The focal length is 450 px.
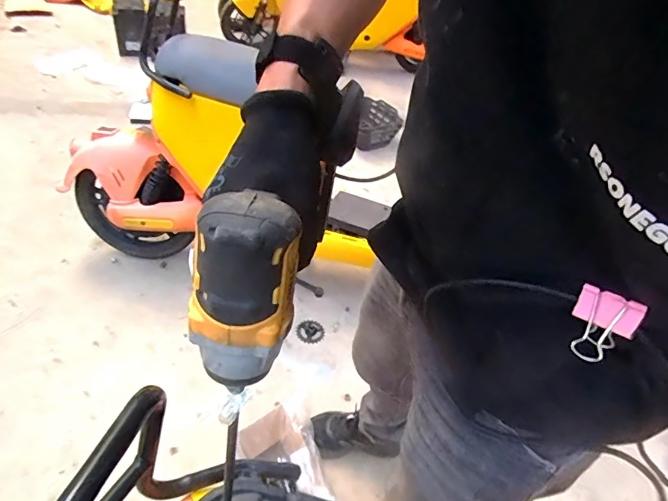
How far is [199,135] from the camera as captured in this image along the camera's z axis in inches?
45.67

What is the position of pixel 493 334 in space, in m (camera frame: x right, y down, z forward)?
(0.113, 0.059, 0.319)

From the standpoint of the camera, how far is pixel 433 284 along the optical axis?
34.5 centimetres

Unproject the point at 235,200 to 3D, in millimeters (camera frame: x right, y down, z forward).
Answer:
(-55, -28, 249)

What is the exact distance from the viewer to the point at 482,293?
0.313 m

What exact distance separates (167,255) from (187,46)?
0.643m

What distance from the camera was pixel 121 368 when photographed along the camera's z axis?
1.178 m

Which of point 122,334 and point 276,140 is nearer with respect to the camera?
point 276,140

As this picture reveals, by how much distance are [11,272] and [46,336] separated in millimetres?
294

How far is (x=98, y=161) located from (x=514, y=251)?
1271 millimetres

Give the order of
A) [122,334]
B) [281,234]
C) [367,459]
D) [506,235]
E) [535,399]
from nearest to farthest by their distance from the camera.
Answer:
1. [281,234]
2. [506,235]
3. [535,399]
4. [367,459]
5. [122,334]

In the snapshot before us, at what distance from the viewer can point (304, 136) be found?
1.025 feet

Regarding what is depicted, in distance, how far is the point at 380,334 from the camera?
0.646m

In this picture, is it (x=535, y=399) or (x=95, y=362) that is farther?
(x=95, y=362)

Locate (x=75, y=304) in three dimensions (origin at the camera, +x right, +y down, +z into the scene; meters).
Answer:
(-0.765, 0.161, 1.330)

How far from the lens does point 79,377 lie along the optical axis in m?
1.159

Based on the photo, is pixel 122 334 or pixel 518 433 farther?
pixel 122 334

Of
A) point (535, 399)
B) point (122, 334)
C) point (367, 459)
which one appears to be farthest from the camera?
point (122, 334)

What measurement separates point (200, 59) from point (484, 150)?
1.092 meters

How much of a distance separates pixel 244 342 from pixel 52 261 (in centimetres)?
144.3

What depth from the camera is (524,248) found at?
0.915 ft

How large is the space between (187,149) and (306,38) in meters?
0.918

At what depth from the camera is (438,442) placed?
42.4 cm
